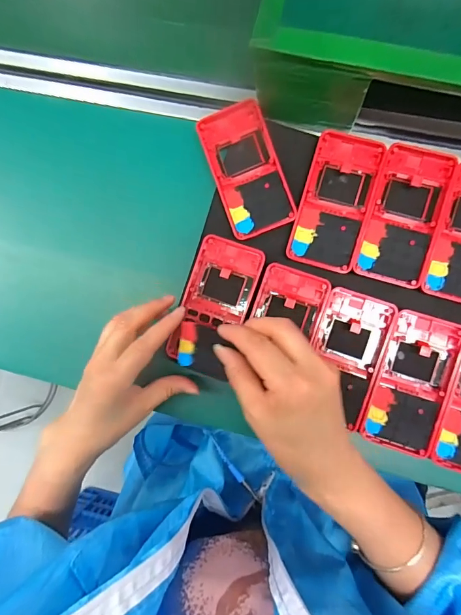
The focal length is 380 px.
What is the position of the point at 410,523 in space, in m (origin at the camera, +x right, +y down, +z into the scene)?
(0.146, 0.175, 0.307)

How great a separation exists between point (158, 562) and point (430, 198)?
0.361m

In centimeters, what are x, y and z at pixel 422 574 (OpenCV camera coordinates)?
(15.1, 21.0, 29.7)

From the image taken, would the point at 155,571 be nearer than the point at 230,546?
Yes

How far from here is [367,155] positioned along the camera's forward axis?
349mm

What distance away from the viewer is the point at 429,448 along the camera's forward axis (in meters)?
0.333

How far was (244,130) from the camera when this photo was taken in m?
0.364

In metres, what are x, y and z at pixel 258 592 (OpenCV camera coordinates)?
(0.019, 0.195, 0.258)

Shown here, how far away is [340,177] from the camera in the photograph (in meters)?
0.358

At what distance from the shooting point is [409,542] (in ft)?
0.986

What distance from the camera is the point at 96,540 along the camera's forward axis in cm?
26.4

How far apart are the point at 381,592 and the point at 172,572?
7.52 inches

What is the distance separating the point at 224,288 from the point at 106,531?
22.0 cm

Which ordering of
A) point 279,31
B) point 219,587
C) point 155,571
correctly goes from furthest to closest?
point 279,31
point 219,587
point 155,571

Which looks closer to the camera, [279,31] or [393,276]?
[279,31]

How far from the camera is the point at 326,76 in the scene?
0.340 metres

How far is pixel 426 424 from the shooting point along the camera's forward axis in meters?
0.337

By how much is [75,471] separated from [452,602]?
322mm

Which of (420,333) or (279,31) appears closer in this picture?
(279,31)

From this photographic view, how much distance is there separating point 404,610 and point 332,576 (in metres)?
0.063

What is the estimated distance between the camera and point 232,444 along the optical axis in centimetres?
42.5

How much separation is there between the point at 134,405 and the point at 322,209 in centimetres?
24.9

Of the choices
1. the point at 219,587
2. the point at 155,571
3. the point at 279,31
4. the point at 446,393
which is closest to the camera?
the point at 155,571
